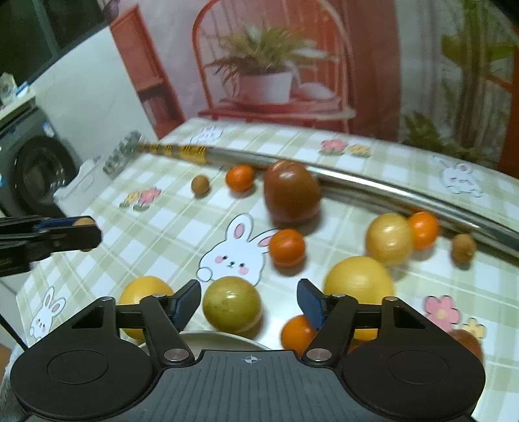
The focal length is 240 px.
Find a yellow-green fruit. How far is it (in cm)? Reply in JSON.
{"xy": [232, 308], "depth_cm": 15.9}
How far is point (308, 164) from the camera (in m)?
0.275
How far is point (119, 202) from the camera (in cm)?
37.5
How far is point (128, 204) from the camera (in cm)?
36.3
